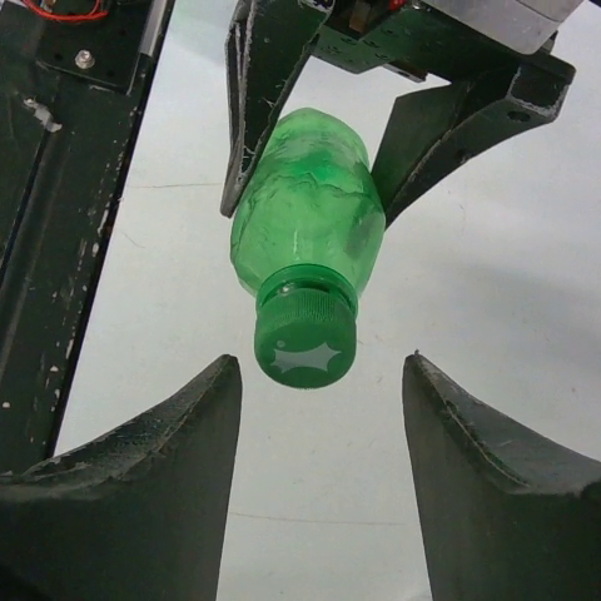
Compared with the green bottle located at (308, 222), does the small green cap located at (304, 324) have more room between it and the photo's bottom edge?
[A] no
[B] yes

[A]

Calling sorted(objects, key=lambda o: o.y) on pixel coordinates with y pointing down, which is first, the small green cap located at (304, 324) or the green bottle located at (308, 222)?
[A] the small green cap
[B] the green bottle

[B]

